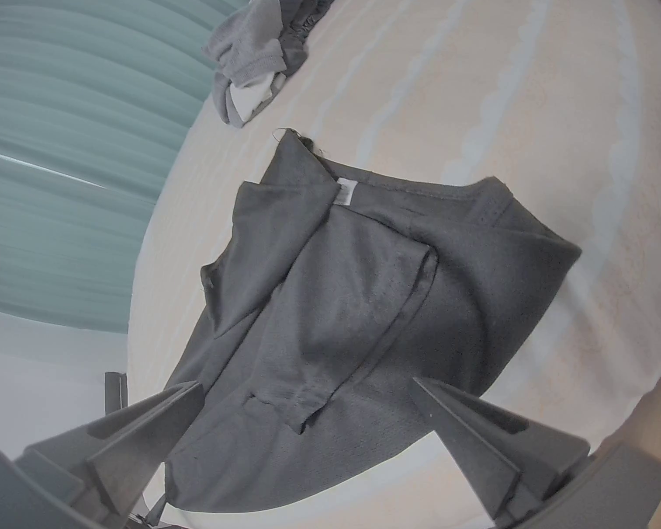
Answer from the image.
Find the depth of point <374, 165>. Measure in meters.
0.154 m

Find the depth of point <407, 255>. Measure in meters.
0.121 m

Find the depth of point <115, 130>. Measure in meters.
0.890 m

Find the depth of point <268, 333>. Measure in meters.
0.171 m

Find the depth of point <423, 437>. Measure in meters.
0.094 m

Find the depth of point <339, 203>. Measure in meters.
0.164 m

